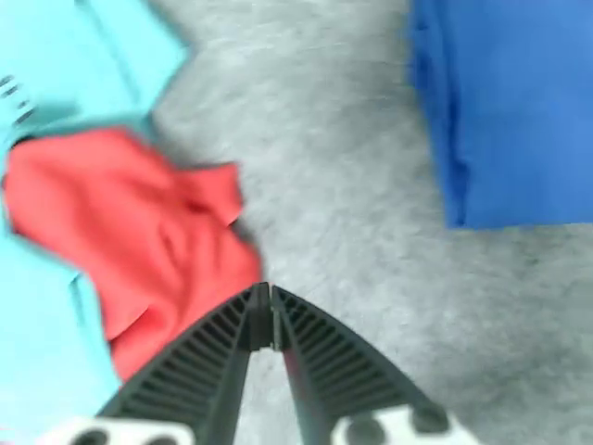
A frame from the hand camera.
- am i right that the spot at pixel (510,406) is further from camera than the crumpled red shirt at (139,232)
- yes
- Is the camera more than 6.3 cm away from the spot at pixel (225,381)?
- yes
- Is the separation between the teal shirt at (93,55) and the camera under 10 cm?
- no
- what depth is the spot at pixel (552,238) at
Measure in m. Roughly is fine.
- 0.23 m
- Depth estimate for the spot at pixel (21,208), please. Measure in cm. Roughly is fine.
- 21 cm
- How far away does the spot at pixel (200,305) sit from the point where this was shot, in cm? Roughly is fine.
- 22 cm
